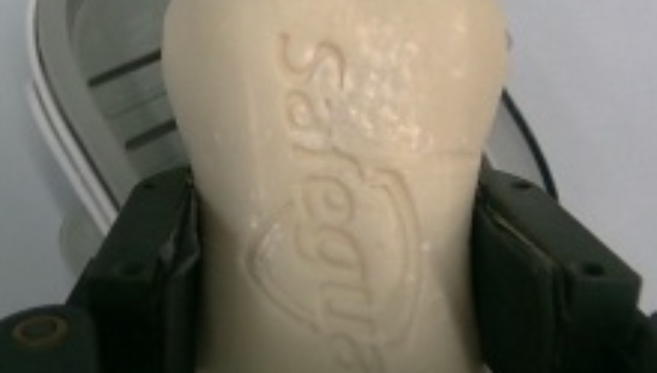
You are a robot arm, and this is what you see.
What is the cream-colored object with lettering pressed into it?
It is a bar of soap.

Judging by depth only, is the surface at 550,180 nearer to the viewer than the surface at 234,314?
No

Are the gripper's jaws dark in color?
Yes, the gripper's jaws are black.

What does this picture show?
A cream-colored bar of Safeguard soap sits between the two black jaws of a gripper, with a pale surface and a light-rimmed object behind it.

